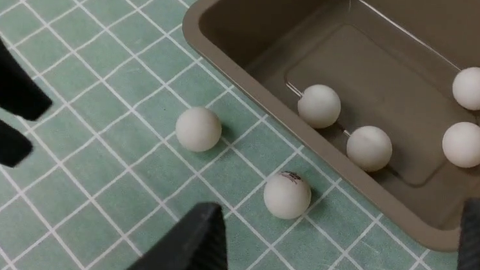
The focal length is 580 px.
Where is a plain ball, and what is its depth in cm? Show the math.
Pixel: (474, 82)
Edges: (474, 67), (474, 110)
Apparent size = 110 - 67 = 43 px
True size ≈ 4.0 cm
Distance from the camera = focal length · true size / apparent size = 580 · 4.0 / 43 = 54.0 cm
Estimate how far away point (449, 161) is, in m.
0.522
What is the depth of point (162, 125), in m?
0.548
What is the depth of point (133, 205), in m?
0.506
